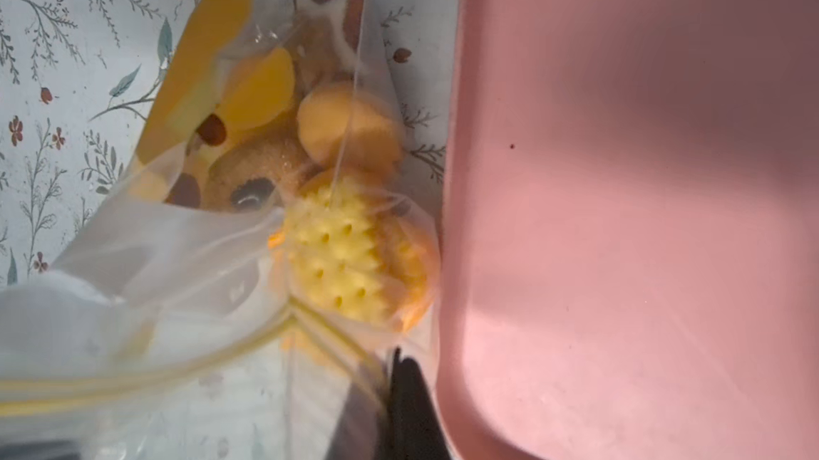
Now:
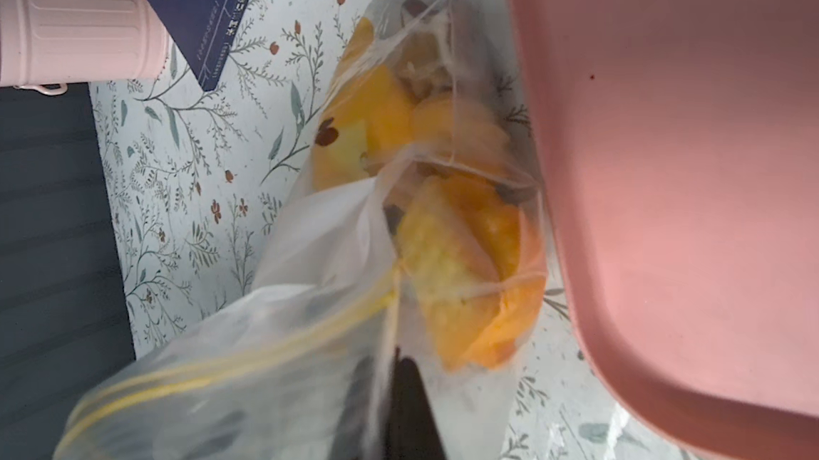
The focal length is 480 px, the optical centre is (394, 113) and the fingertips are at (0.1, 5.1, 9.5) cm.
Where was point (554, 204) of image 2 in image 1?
[446, 254]
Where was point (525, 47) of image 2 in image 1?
[461, 96]
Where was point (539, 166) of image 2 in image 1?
[441, 216]
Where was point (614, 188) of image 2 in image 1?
[501, 256]
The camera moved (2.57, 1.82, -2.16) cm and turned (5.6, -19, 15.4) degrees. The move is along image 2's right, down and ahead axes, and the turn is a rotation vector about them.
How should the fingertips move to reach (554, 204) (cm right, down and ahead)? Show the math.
Same point in image 1: (446, 254)
Lens distortion: small
With the camera's turn undone = (446, 254) rotated by (-5.6, 19, -15.4) degrees = (673, 281)
Shift in x = 673 - 554 = 119 px
Pixels from centre = 673 - 394 = 279 px
Depth = (focal length · move right - pixels from centre · move ahead) / shift = (480 · 2.57 - 279 · (-2.16)) / 119 = (1233.6 - (-602.64)) / 119 = 1836.24 / 119 = 15.4 cm
Right of the camera ≈ 5.2 cm
Down from the camera ≈ 2.7 cm
From the fingertips = (right, down, depth) - fingertips = (5.2, 2.7, 15.4) - (0.1, 5.1, 9.5) = (5.1, -2.4, 5.9) cm
If I closed now, would that point be between the fingertips? no
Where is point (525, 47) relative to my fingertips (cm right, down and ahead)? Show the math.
Same point in image 1: (461, 96)
Lens distortion: small
With the camera's turn undone = (461, 96) rotated by (-5.6, 19, -15.4) degrees = (634, 101)
Shift in x = 634 - 525 = 109 px
Pixels from centre = 634 - 394 = 240 px
Depth = (focal length · move right - pixels from centre · move ahead) / shift = (480 · 2.57 - 240 · (-2.16)) / 109 = (1233.6 - (-518.4)) / 109 = 1752 / 109 = 16.1 cm
Right of the camera = (x - centre x) · depth / focal length = (525 - 394) · 16.1 / 480 = 4.4 cm
Down from the camera = (y - centre y) · depth / focal length = (47 - 113) · 16.1 / 480 = -2.2 cm
From the fingertips = (right, down, depth) - fingertips = (4.4, -2.2, 16.1) - (0.1, 5.1, 9.5) = (4.3, -7.3, 6.6) cm
If I closed now, would that point be between the fingertips? no
